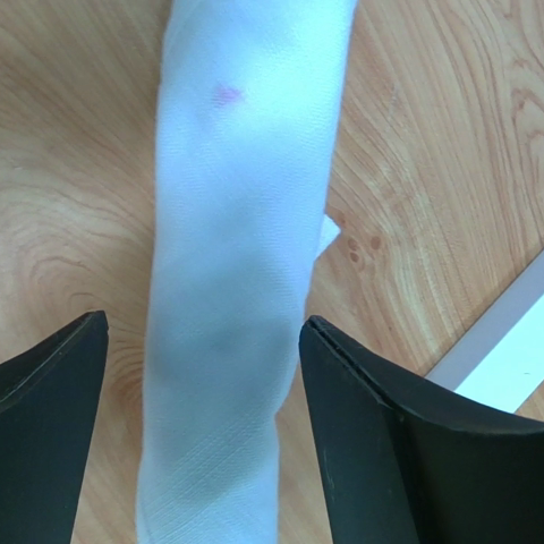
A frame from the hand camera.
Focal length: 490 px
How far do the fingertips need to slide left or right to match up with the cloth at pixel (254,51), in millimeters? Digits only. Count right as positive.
+16
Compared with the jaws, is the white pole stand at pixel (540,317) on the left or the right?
right
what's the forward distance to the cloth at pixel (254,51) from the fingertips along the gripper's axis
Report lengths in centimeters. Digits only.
6.2
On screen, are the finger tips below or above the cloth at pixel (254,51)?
below
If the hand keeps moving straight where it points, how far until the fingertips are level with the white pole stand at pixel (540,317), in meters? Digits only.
0.031
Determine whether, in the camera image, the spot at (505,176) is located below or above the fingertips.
above
